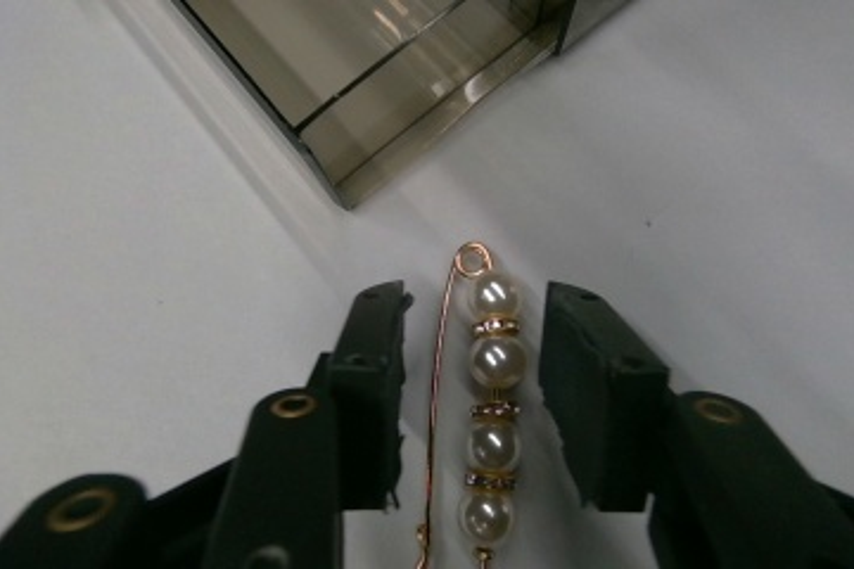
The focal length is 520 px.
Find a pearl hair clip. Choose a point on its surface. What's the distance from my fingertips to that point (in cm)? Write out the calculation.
Where the fingertips would meet: at (461, 324), depth ≈ 11.2 cm
Pearl hair clip: at (496, 361), depth ≈ 10.6 cm
Forward = object depth − fingertip depth = 10.6 − 11.2 = -0.6 cm
Right of the fingertips ≈ 0.7 cm
Down from the fingertips ≈ 0.7 cm
Total distance = √(forward² + right² + down²) = √((-0.6)² + 0.7² + 0.7²) = 1.2 cm
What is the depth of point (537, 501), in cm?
10.3
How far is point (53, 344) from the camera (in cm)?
11.6
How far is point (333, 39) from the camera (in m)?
0.13
